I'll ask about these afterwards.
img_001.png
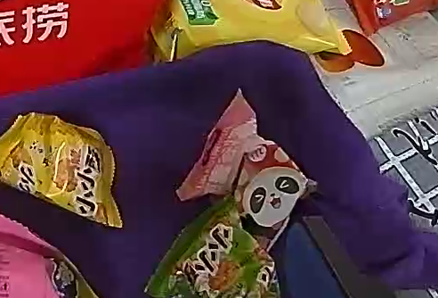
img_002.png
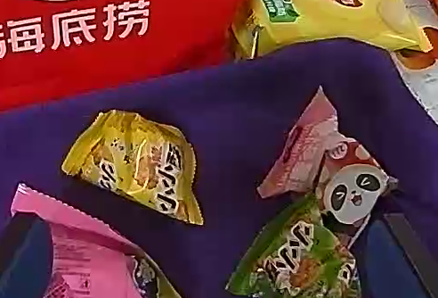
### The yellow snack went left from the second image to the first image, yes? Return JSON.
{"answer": "yes"}

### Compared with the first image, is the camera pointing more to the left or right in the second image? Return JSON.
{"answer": "left"}

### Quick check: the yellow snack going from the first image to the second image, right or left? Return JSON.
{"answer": "right"}

